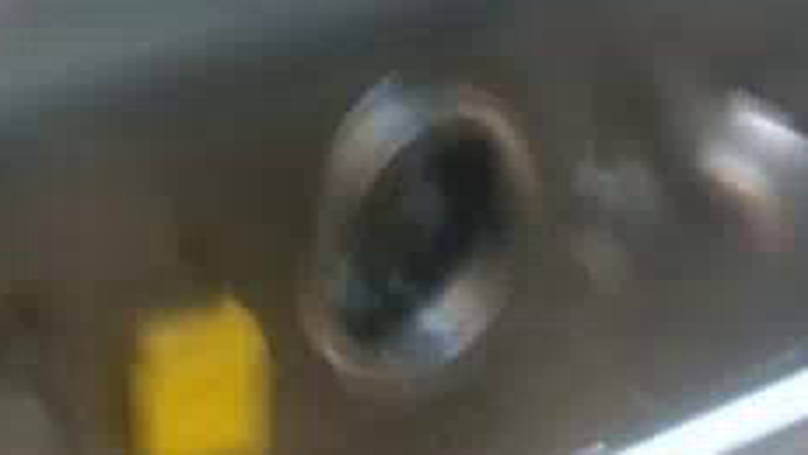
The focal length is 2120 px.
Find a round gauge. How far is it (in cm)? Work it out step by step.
Location: (424, 201)
Edge pixels: (395, 378), (447, 92)
Size in the image = sqrt((447 - 395)^2 + (378 - 92)^2) = 291 px
Actual size: about 4.4 cm
Depth = focal length * actual size / size in the image = 2120 * 4.4 / 291 = 32.1 cm
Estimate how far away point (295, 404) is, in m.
0.303
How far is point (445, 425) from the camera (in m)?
0.328
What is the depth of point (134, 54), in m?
0.259
